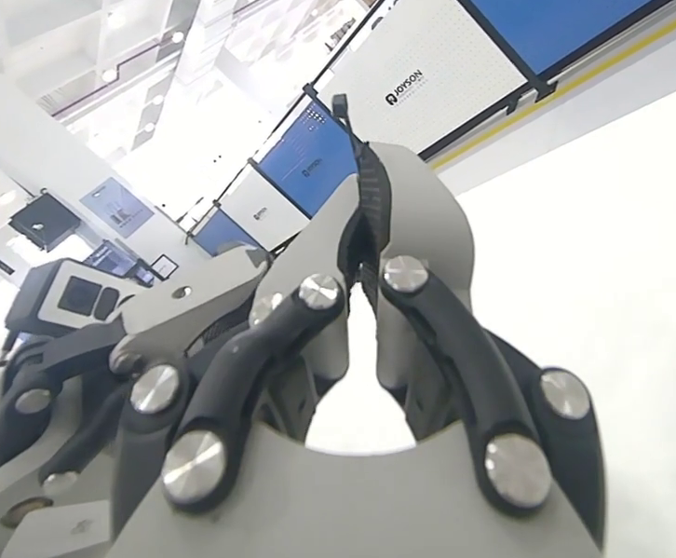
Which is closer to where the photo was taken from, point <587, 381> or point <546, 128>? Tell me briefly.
Closer: point <587, 381>
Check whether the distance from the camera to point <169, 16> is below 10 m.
yes
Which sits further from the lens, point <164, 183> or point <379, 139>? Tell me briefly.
Point <164, 183> is more distant.
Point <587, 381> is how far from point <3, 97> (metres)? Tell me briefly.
approx 7.08 m
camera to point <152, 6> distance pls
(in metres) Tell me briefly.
6.72 m, roughly.
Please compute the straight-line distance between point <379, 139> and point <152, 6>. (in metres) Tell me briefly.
I get 6.39 m.
